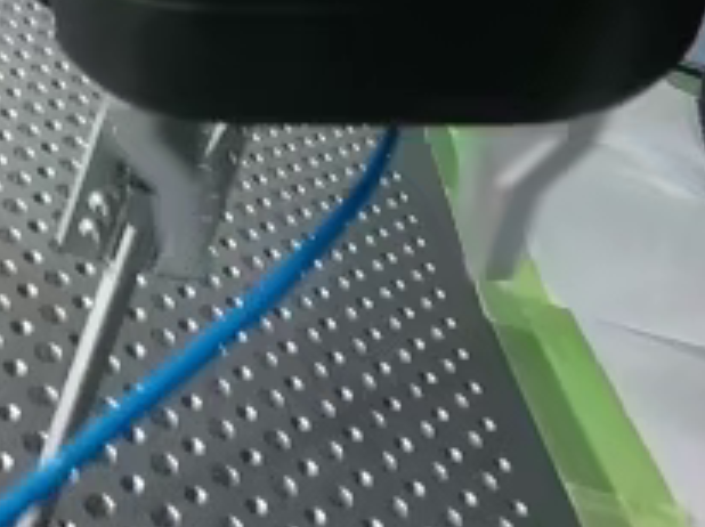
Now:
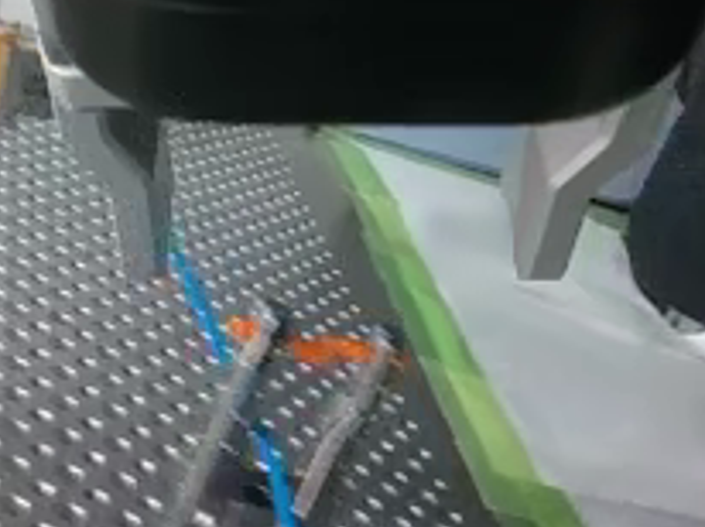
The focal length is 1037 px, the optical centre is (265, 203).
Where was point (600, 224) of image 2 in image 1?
[676, 87]
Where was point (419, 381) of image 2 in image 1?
[438, 206]
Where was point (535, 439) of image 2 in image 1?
[552, 267]
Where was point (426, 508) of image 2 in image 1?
[421, 311]
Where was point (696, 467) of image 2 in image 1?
out of view
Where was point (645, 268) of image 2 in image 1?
out of view
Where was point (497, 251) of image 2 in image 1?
hidden
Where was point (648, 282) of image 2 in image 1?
out of view
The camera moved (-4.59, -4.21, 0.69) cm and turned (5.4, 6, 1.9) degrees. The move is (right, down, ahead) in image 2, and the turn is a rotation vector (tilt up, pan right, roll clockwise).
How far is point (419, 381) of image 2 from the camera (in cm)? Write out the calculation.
Match in image 1: (438, 206)
Lens distortion: small
With the camera's turn undone = (438, 206) rotated by (-5.4, -6, -1.9) degrees = (330, 300)
Parallax in x = 330 - 419 = -89 px
Pixels from centre = 330 - 265 = 65 px
Depth = (focal length × move right - pixels from centre × move ahead) / parallax = (1037 × (-4.59) - 65 × 0.69) / (-89) = (-4759.83 - 44.85) / (-89) = -4804.68 / (-89) = 54.0 cm
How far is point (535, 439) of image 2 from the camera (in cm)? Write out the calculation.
Match in image 1: (552, 267)
Lens distortion: small
With the camera's turn undone = (552, 267) rotated by (-5.4, -6, -1.9) degrees = (444, 356)
Parallax in x = 444 - 535 = -91 px
Pixels from centre = 444 - 265 = 179 px
Depth = (focal length × move right - pixels from centre × move ahead) / parallax = (1037 × (-4.59) - 179 × 0.69) / (-91) = (-4759.83 - 123.51) / (-91) = -4883.34 / (-91) = 53.7 cm
